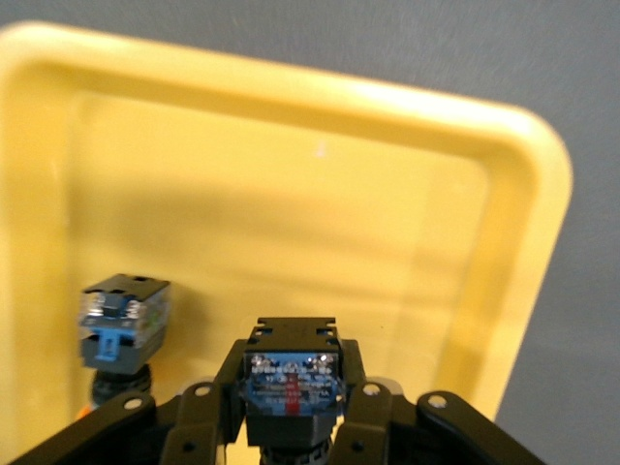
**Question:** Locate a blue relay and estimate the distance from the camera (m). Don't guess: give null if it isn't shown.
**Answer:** (291, 379), 0.131 meters

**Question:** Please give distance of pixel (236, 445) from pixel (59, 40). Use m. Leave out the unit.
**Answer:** 0.236

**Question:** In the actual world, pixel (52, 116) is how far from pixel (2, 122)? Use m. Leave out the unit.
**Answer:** 0.022

